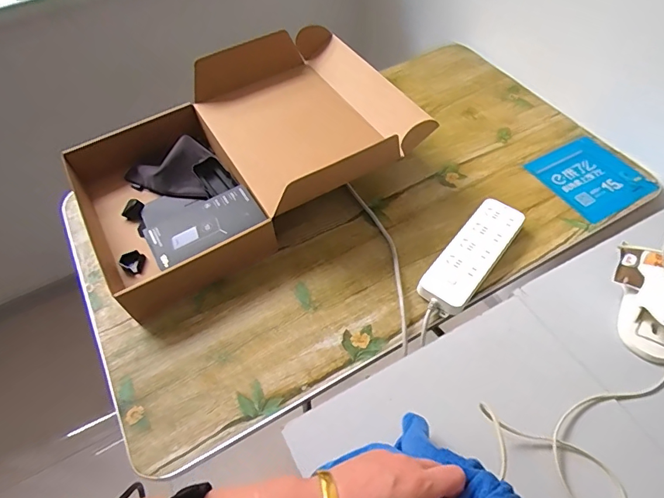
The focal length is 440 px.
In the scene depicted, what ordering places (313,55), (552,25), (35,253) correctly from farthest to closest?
(552,25)
(35,253)
(313,55)

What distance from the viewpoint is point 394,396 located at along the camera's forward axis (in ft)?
1.939

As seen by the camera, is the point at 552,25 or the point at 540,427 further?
the point at 552,25

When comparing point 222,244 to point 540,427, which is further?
point 222,244

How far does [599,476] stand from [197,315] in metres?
0.573

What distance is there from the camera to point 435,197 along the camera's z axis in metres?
0.823

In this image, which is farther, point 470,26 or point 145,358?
point 470,26

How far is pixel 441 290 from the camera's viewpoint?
0.671m

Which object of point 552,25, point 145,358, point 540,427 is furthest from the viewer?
point 552,25

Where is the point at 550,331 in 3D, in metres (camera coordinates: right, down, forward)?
(0.313, 0.118, 0.635)

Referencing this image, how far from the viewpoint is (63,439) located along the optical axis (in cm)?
176.5

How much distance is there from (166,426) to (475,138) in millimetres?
763

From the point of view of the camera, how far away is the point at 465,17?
4.830 ft

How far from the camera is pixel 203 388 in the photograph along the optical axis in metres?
0.625

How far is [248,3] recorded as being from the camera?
1186mm

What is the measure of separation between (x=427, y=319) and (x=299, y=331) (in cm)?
19.4

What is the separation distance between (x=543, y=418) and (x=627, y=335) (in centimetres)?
18.8

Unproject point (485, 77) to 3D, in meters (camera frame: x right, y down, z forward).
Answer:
(0.351, -0.392, 1.013)

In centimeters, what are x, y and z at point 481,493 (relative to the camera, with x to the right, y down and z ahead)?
(11.2, 18.2, 33.1)

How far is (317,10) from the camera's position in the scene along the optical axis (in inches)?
53.13

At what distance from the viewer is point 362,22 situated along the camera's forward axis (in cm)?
146.1

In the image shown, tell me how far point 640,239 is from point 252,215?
2.105ft

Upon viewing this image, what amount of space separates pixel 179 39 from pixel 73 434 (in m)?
1.601
